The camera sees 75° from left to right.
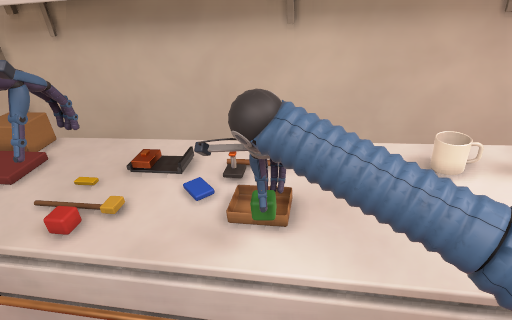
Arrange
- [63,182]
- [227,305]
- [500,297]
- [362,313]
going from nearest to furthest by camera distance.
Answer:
[500,297] < [362,313] < [227,305] < [63,182]

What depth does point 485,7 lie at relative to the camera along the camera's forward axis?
1249 mm

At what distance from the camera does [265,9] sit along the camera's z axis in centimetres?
139.8

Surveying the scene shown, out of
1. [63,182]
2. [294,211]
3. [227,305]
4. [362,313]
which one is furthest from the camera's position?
[63,182]

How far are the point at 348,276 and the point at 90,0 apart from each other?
1583 millimetres

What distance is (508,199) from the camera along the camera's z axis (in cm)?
82.7

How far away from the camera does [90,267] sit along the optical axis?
0.81m

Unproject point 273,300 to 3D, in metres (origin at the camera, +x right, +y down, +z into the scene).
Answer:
(0.037, 0.296, 0.708)

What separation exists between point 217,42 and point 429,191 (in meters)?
1.32

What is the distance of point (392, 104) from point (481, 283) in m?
1.26

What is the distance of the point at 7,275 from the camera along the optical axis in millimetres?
861

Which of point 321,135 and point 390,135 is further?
point 390,135

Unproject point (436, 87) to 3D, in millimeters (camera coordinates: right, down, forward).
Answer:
(764, -307, 1423)

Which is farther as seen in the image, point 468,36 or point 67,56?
point 67,56

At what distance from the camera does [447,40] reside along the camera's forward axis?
1.33 meters

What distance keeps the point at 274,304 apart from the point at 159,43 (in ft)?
4.24

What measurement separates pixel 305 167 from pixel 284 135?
0.163 ft

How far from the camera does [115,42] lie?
62.95 inches

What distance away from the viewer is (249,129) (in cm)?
46.4

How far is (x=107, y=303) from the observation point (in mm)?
836

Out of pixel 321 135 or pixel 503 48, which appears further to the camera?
pixel 503 48

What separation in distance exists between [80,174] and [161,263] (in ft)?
1.80

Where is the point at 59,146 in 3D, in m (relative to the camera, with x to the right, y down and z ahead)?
(-0.764, -0.052, 1.307)
